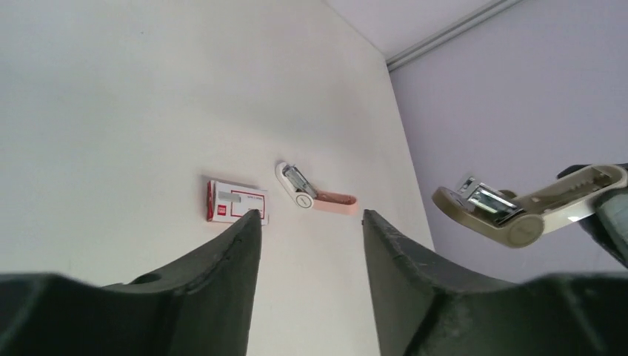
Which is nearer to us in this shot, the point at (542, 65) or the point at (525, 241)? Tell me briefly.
That's the point at (525, 241).
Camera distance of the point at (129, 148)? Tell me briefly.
Approximately 26.8 cm.
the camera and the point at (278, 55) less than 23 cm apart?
no
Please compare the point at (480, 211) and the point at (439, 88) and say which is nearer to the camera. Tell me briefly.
The point at (480, 211).
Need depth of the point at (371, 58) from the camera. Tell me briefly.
Somewhere near 80.2 cm.
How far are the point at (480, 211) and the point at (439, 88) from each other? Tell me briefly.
It comes to 75.5 cm.
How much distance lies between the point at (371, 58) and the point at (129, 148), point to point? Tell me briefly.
Best guess: 67.1 cm.
